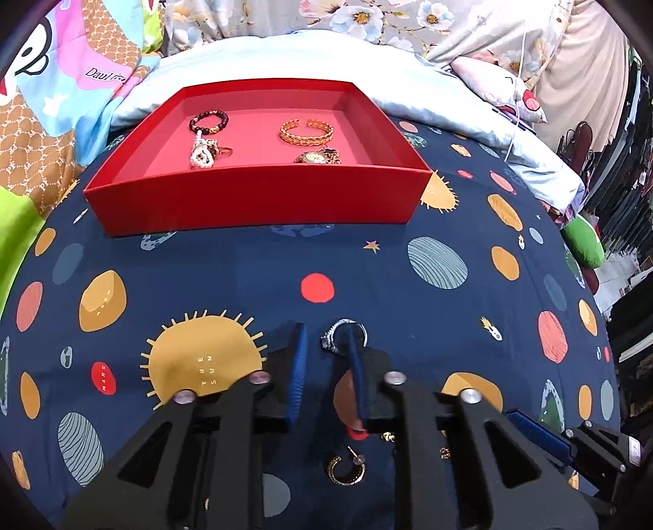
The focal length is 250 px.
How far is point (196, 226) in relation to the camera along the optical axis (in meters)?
0.15

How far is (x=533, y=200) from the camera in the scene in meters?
0.28

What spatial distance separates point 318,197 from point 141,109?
1.116ft

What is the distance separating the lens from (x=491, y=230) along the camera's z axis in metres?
0.20

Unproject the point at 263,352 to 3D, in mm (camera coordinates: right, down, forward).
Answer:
(-32, 44, 118)

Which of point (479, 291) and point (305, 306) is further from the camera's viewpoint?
point (479, 291)

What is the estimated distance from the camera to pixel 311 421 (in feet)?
0.33

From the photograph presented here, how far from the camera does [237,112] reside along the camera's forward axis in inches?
10.92

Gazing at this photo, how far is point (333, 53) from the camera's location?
0.59 meters

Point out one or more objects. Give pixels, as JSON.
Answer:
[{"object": "silver ring", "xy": [344, 336]}]

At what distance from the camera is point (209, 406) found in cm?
6.8

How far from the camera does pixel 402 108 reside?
31.8cm

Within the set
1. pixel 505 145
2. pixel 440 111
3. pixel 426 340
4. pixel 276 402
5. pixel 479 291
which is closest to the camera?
pixel 276 402

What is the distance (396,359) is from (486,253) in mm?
129

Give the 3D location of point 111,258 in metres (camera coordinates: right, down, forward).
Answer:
(-0.157, -0.005, 0.133)

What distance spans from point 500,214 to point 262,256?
0.25 meters

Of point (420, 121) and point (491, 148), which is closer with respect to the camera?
point (420, 121)

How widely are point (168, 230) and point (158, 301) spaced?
55mm
